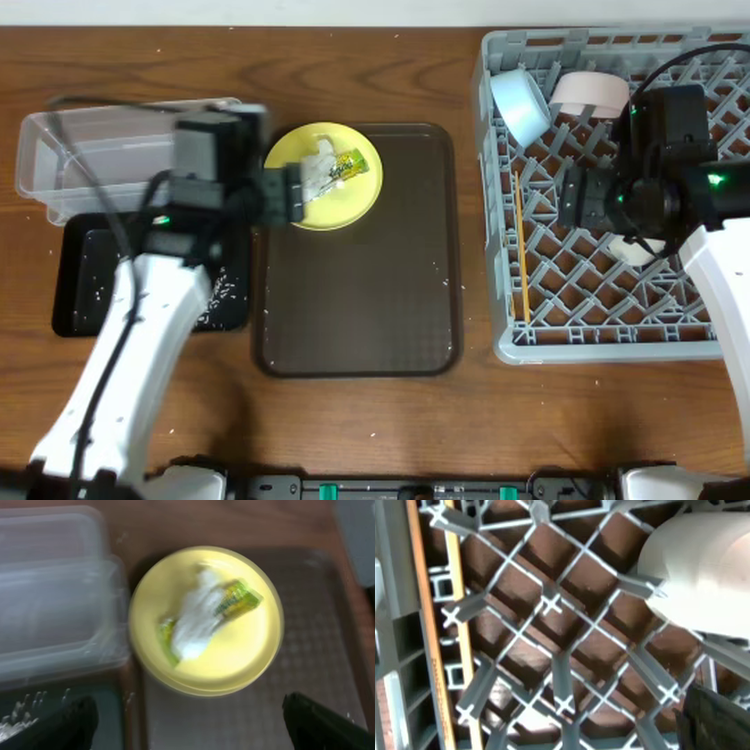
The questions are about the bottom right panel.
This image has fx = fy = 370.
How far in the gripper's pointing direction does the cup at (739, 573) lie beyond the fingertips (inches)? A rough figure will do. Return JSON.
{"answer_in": 3}
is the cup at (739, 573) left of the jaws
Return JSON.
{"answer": false}
